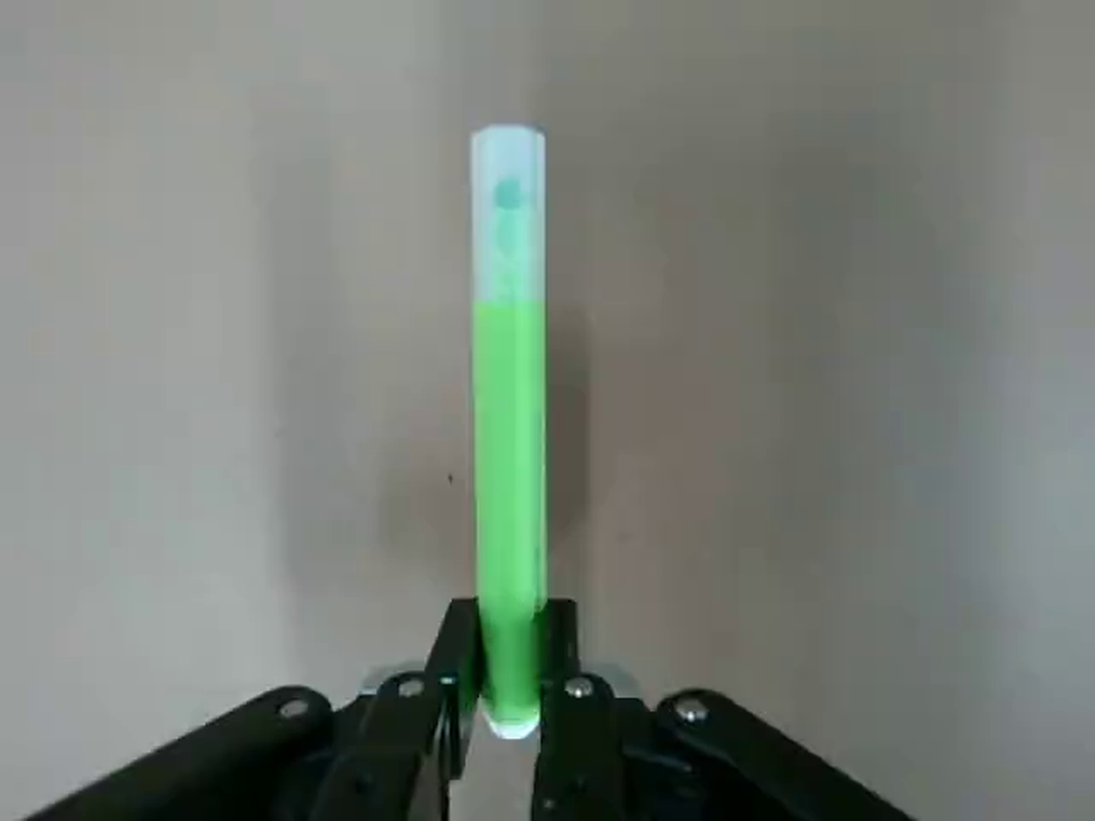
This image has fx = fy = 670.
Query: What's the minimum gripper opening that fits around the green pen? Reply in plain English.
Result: The estimated width of the green pen is 15mm.
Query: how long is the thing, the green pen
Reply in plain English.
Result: Taking its longest dimension, the green pen measures about 128mm.
